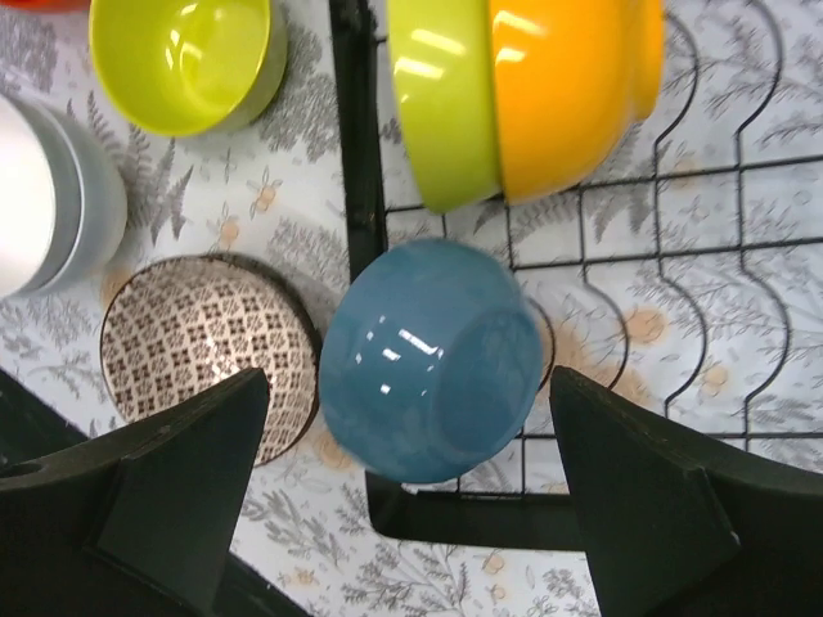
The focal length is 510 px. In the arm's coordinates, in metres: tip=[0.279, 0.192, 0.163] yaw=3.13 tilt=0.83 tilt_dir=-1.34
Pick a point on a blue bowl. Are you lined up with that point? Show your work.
Blue bowl: at (432, 354)
Where the gripper would land if it went straight down: (440, 355)
Offset right in the picture ≈ -0.003 m
Offset up in the picture ≈ 0.001 m
Picture right, in the arm's axes = (cos(yaw), sin(yaw)) = (cos(3.13), sin(3.13)) = (-1.000, 0.012)
Picture up, in the arm's axes = (-sin(yaw), cos(yaw)) = (-0.012, -1.000)
Move = offset right * picture right + offset up * picture up = -0.003 * (-1.000, 0.012) + 0.001 * (-0.012, -1.000) = (0.003, -0.001) m
Target = tip + move = (0.279, 0.192) + (0.003, -0.001) = (0.282, 0.191) m
Distance to move = sqrt(0.003^2 + (-0.001)^2) = 0.003 m
Lined up (within 0.02 m)? 0.003 < 0.02, so yes
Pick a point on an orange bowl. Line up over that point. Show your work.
Orange bowl: at (579, 64)
Where the gripper would land if it went straight down: (440, 355)
Offset right in the picture ≈ 0.049 m
Offset up in the picture ≈ 0.099 m
Picture right, in the arm's axes = (cos(yaw), sin(yaw)) = (cos(3.13), sin(3.13)) = (-1.000, 0.012)
Picture up, in the arm's axes = (-sin(yaw), cos(yaw)) = (-0.012, -1.000)
Move = offset right * picture right + offset up * picture up = 0.049 * (-1.000, 0.012) + 0.099 * (-0.012, -1.000) = (-0.050, -0.098) m
Target = tip + move = (0.279, 0.192) + (-0.050, -0.098) = (0.229, 0.094) m
Distance to move = sqrt((-0.050)^2 + (-0.098)^2) = 0.110 m
Lined up to begin with (within 0.02 m)? 0.110 >= 0.02, so no
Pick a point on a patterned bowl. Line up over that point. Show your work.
Patterned bowl: at (193, 320)
Where the gripper would land if it went straight down: (440, 355)
Offset right in the picture ≈ -0.160 m
Offset up in the picture ≈ 0.006 m
Picture right, in the arm's axes = (cos(yaw), sin(yaw)) = (cos(3.13), sin(3.13)) = (-1.000, 0.012)
Picture up, in the arm's axes = (-sin(yaw), cos(yaw)) = (-0.012, -1.000)
Move = offset right * picture right + offset up * picture up = -0.160 * (-1.000, 0.012) + 0.006 * (-0.012, -1.000) = (0.160, -0.008) m
Target = tip + move = (0.279, 0.192) + (0.160, -0.008) = (0.439, 0.184) m
Distance to move = sqrt(0.160^2 + (-0.008)^2) = 0.160 m
Lined up to begin with (within 0.02 m)? 0.160 >= 0.02, so no
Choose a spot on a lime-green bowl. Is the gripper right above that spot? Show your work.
Lime-green bowl: at (439, 39)
Where the gripper would land if it went straight down: (440, 355)
Offset right in the picture ≈ 0.003 m
Offset up in the picture ≈ 0.110 m
Picture right, in the arm's axes = (cos(yaw), sin(yaw)) = (cos(3.13), sin(3.13)) = (-1.000, 0.012)
Picture up, in the arm's axes = (-sin(yaw), cos(yaw)) = (-0.012, -1.000)
Move = offset right * picture right + offset up * picture up = 0.003 * (-1.000, 0.012) + 0.110 * (-0.012, -1.000) = (-0.004, -0.110) m
Target = tip + move = (0.279, 0.192) + (-0.004, -0.110) = (0.275, 0.082) m
Distance to move = sqrt((-0.004)^2 + (-0.110)^2) = 0.110 m
Lined up (within 0.02 m)? 0.110 >= 0.02, so no
